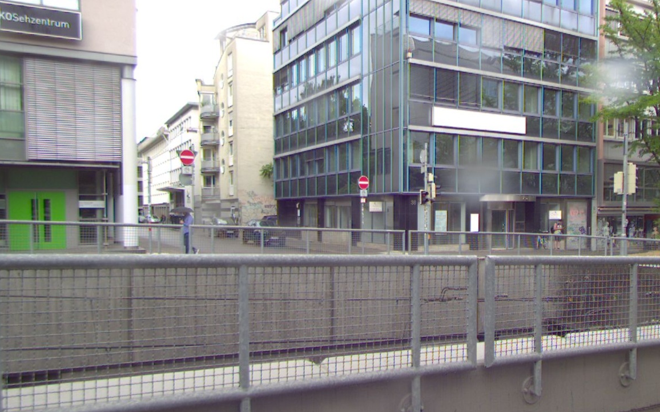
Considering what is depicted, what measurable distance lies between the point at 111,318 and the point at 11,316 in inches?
57.5

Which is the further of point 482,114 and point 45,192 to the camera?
point 482,114

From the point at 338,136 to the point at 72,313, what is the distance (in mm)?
24152

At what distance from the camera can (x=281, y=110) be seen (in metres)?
42.0

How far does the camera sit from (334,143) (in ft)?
110

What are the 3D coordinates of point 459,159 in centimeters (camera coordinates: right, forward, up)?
(713, 3045, 243)

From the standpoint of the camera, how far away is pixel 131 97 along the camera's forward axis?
2157cm

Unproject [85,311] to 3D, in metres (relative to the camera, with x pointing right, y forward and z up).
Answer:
(-4.12, 9.81, -1.73)

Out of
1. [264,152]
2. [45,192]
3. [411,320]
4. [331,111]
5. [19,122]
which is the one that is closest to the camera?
[411,320]

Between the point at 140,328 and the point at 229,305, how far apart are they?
1.62 metres

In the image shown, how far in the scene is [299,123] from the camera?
44254 mm

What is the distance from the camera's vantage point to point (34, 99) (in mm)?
20499

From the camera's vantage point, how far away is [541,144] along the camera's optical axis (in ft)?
119

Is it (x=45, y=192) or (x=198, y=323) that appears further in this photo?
(x=45, y=192)

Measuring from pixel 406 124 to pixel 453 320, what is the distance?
1540 cm

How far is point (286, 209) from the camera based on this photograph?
143 ft

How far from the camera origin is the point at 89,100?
2117 centimetres

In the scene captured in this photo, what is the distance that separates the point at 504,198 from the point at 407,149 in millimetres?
6793

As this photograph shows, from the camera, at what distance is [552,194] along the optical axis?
32.8m

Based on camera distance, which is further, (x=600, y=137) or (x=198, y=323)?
(x=600, y=137)

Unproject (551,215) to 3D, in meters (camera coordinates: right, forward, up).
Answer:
(13.66, 33.64, -0.55)

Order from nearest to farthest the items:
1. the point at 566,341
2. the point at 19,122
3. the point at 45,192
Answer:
1. the point at 566,341
2. the point at 19,122
3. the point at 45,192

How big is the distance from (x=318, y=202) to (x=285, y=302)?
82.7 ft
